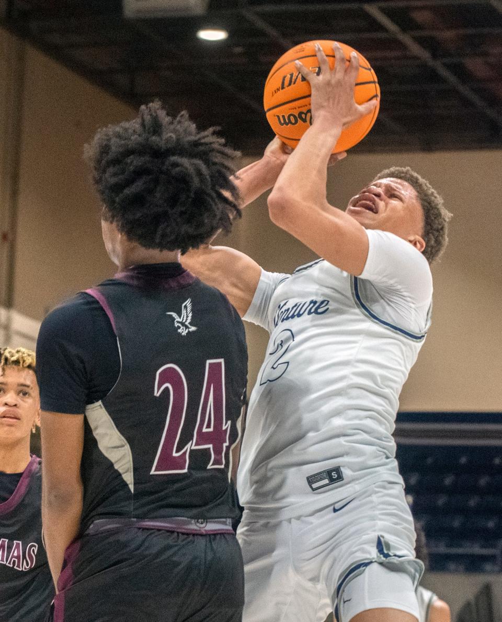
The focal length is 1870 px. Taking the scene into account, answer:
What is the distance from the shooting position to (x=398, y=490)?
5022mm

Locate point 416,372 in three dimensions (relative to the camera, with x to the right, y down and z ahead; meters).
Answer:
(1.67, 0.62, 18.86)

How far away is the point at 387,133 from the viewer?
19366mm

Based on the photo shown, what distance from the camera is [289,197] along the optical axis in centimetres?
483

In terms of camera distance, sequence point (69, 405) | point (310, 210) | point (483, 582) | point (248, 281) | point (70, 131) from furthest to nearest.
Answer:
1. point (70, 131)
2. point (483, 582)
3. point (248, 281)
4. point (310, 210)
5. point (69, 405)

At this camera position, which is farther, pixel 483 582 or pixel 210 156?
pixel 483 582

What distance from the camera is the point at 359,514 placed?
4.88 meters

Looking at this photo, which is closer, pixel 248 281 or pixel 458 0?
pixel 248 281

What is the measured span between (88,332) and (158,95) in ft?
49.6

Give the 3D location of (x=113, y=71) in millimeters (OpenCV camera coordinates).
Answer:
(-1287, -2247, 17555)

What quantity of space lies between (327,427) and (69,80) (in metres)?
12.4

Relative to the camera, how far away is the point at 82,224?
686 inches

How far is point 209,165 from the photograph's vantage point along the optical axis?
4070 millimetres

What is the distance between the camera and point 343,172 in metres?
19.0

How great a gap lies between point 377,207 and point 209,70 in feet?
38.5

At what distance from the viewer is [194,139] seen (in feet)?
13.3

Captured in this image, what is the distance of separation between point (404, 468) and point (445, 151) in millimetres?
3359

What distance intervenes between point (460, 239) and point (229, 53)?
3559 mm

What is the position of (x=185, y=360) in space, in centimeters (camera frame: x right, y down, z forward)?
(-14, 10, 389)

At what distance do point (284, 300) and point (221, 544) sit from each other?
6.32 ft

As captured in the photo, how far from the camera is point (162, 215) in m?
3.90

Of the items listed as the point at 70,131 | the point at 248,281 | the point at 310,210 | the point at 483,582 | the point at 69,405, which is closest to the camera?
the point at 69,405
